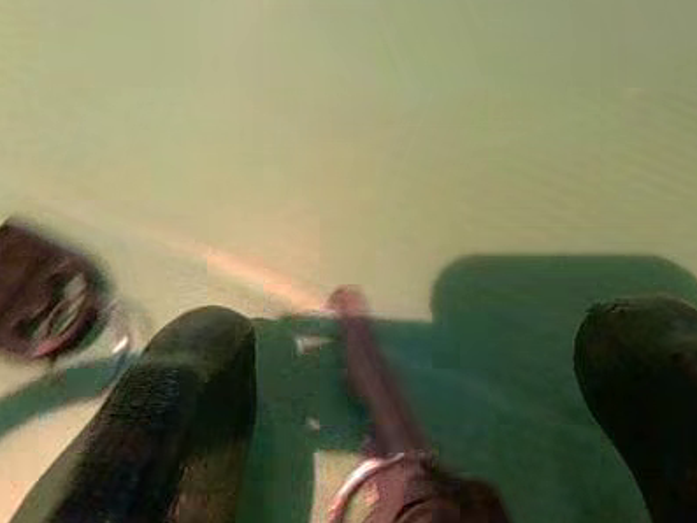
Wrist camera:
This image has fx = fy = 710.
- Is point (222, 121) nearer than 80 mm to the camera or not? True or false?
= False.
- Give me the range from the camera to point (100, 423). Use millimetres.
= 72
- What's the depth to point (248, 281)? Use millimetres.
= 117
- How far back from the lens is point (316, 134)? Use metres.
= 0.126
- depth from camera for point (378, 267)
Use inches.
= 4.6
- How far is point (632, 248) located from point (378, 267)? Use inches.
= 1.7
